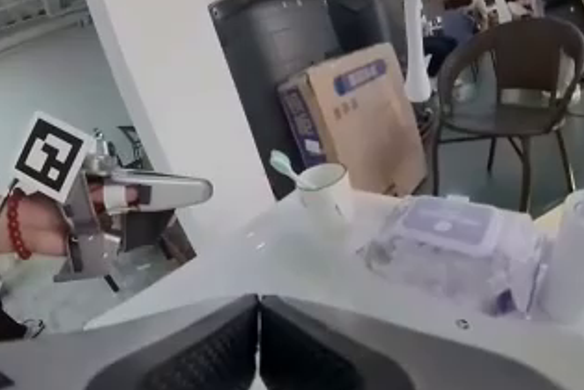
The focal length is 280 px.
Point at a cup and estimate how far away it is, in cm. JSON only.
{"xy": [327, 214], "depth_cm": 38.1}
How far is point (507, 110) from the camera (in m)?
0.828
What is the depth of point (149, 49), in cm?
57.7
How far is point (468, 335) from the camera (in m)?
0.212
